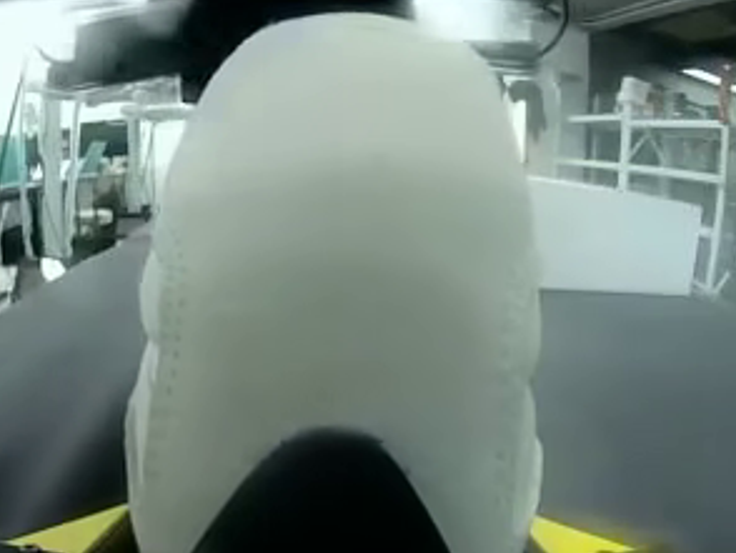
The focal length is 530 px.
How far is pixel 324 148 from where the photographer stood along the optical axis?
75 millimetres

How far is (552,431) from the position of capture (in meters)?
0.208

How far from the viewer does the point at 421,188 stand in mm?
74

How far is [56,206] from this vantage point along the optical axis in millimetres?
1928

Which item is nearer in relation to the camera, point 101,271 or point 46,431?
point 46,431

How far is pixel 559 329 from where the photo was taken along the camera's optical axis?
1.169 feet

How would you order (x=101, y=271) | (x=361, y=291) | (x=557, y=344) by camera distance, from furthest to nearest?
1. (x=101, y=271)
2. (x=557, y=344)
3. (x=361, y=291)

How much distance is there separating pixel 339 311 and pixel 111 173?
4390 mm

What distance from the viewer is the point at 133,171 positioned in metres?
3.768

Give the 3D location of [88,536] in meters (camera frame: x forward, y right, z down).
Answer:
(0.082, -0.053, 0.049)

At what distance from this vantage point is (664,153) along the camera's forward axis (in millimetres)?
3644

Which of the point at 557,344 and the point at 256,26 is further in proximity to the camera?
the point at 557,344

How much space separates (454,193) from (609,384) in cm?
23.0

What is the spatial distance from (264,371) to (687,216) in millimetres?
559

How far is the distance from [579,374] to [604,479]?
0.108m

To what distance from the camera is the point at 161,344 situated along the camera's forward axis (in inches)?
3.02

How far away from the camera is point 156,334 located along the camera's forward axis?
0.077 metres

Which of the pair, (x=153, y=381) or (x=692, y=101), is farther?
(x=692, y=101)

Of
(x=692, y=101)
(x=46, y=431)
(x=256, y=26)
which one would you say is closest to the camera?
(x=256, y=26)

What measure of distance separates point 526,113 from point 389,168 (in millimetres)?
5175

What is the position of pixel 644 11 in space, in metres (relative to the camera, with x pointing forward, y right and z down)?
(3.921, 2.547, -2.468)

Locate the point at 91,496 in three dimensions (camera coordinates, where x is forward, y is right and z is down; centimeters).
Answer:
(14.1, -8.7, 6.9)

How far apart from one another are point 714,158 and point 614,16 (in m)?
2.066
